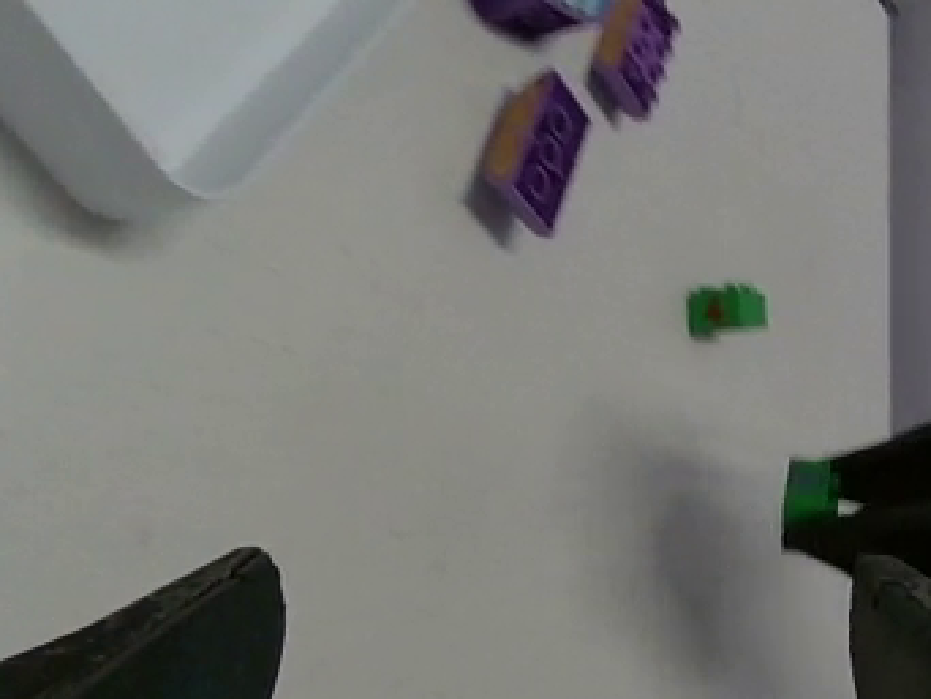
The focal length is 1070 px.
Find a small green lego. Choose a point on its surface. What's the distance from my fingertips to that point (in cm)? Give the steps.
Where the fingertips would meet: pixel (561, 576), depth: about 14.9 cm
Small green lego: pixel (714, 308), depth: about 56.6 cm
Ahead = object depth - fingertip depth = 56.6 - 14.9 = 41.7 cm
Right of the fingertips: about 6.6 cm
Down from the fingertips: about -9.5 cm
Distance = sqrt(ahead^2 + right^2 + down^2) = sqrt(41.7^2 + 6.6^2 + (-9.5)^2) = 43.3 cm
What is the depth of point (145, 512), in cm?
30.2
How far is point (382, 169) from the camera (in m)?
0.384
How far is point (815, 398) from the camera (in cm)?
71.7
